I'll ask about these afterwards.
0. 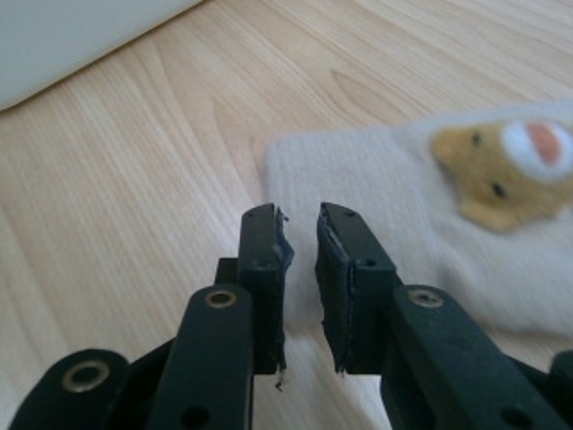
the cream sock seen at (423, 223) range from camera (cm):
10
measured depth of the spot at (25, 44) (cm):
18
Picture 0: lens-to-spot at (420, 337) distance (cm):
6
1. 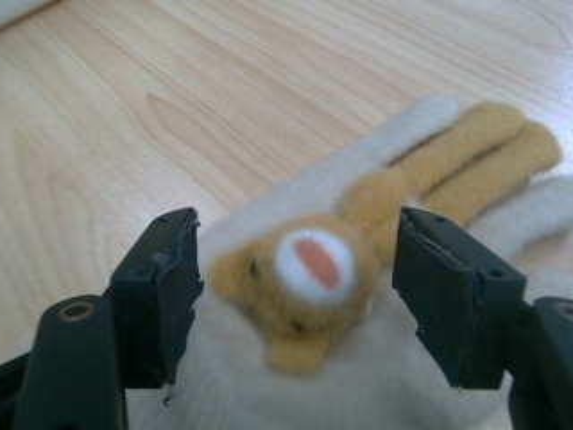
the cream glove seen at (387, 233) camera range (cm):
12
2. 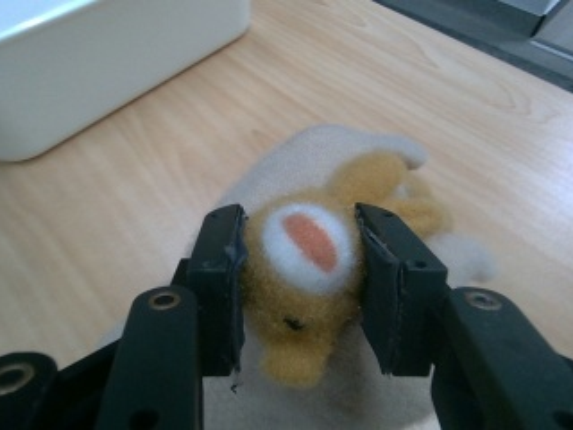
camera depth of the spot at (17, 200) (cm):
26
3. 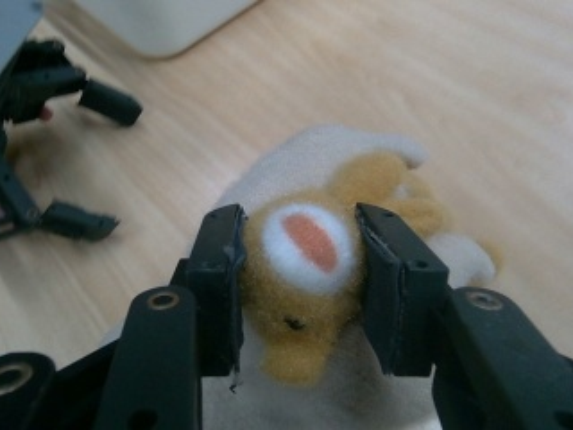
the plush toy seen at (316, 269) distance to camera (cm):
9
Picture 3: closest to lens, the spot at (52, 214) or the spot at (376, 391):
spot at (376, 391)
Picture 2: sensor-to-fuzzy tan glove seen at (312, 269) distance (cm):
9
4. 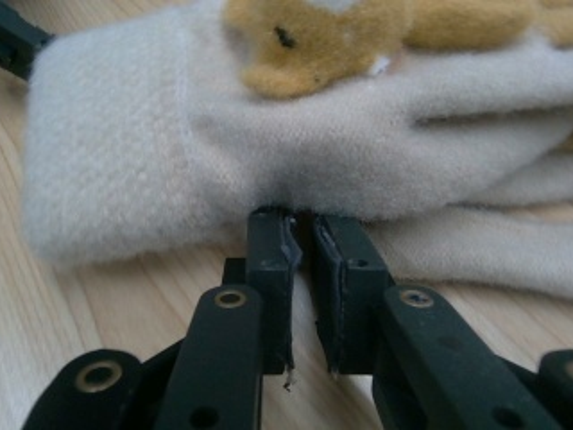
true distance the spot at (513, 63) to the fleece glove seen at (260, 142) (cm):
6
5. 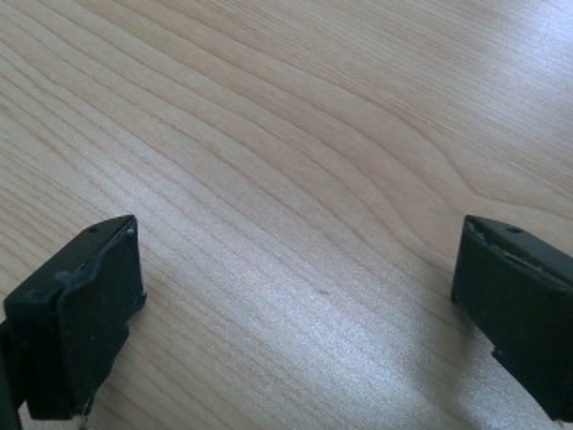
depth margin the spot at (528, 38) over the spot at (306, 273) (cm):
5
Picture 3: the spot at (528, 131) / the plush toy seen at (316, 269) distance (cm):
24
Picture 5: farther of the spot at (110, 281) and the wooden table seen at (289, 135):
wooden table seen at (289, 135)
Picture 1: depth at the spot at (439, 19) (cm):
21
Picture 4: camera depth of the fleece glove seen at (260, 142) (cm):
8
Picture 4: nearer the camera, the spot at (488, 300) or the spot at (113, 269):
spot at (488, 300)
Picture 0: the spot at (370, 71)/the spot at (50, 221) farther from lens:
spot at (370, 71)
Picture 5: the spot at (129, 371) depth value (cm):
9
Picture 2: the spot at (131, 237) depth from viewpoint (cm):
25
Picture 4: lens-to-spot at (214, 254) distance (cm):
11
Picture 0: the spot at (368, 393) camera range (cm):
12
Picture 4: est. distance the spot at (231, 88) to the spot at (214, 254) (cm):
4
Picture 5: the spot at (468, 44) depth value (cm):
15
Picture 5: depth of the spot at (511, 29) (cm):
16
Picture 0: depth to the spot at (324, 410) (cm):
12
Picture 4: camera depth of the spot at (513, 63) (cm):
8
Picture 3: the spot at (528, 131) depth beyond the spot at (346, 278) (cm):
17
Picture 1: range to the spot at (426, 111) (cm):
17
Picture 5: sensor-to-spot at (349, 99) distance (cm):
14
